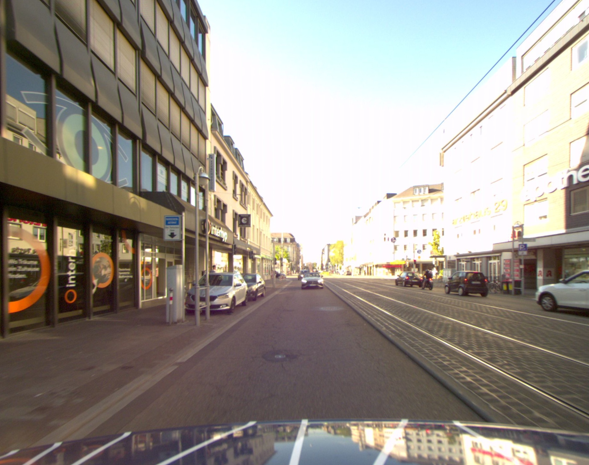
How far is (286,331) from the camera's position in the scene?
7.82m

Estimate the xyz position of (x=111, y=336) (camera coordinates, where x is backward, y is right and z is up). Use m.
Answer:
(-7.37, -4.62, -2.65)

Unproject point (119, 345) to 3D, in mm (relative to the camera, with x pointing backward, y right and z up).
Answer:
(-6420, -3865, -2535)

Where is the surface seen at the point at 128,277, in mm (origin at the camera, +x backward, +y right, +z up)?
(-11338, -6264, -1779)

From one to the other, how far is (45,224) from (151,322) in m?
3.76

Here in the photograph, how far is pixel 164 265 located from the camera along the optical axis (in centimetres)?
1682

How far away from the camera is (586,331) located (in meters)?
8.61

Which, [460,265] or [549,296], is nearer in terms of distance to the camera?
[549,296]

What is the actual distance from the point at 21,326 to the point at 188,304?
4.08 m

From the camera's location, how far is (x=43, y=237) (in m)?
7.75

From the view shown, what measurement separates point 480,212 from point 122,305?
98.7ft

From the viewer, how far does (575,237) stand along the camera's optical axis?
52.6 feet

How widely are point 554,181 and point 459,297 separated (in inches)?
421

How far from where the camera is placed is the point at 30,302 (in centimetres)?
719

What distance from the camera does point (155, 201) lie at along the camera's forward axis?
11.9 m

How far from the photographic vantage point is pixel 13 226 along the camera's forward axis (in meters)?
7.86

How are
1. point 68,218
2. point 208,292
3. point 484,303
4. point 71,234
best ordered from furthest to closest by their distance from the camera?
1. point 484,303
2. point 71,234
3. point 208,292
4. point 68,218

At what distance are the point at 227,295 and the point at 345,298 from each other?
307 inches

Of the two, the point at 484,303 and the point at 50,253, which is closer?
the point at 50,253

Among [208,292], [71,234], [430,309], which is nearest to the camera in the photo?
[208,292]

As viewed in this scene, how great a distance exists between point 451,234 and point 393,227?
93.9 feet

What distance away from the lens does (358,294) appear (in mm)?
18568

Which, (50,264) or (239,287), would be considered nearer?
(50,264)
